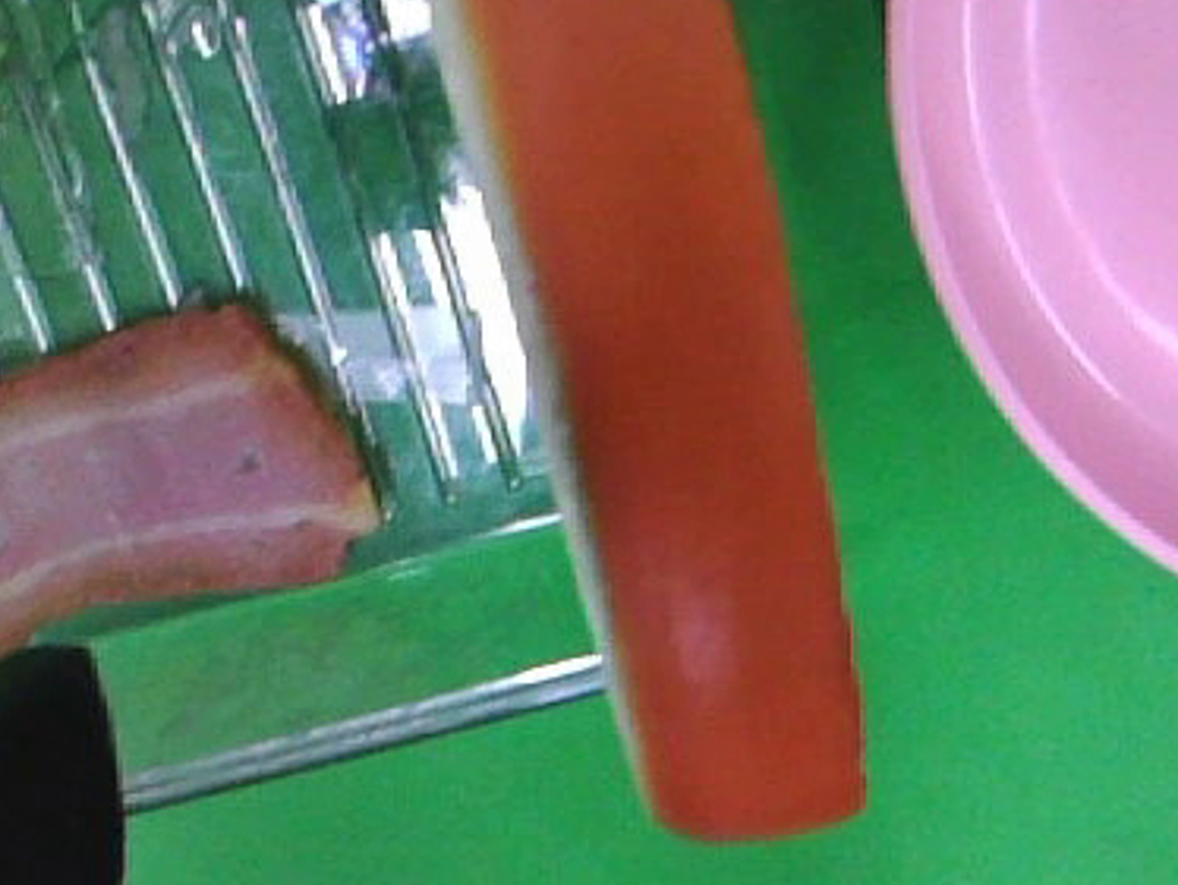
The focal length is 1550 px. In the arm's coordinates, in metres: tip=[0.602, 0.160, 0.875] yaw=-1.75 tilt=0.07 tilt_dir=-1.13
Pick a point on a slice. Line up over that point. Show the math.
Slice: pixel (584, 20)
Going straight down, the gripper lands at: (727, 700)
Gap right in the image ≈ -0.011 m
Gap up in the image ≈ 0.054 m
Image right, in the arm's axes = (cos(yaw), sin(yaw)) = (cos(-1.75), sin(-1.75)) = (-0.178, -0.984)
Image up, in the arm's axes = (-sin(yaw), cos(yaw)) = (0.984, -0.178)
Move = gap right · image right + gap up · image up = -0.011 · (-0.178, -0.984) + 0.054 · (0.984, -0.178) = (0.055, 0.001) m
Target = tip + move = (0.602, 0.160) + (0.055, 0.001) = (0.657, 0.161) m
Length of the move = √(0.055² + 0.001²) = 0.055 m
Lined up to begin with (within 0.02 m)? 0.055 ≥ 0.02, so no
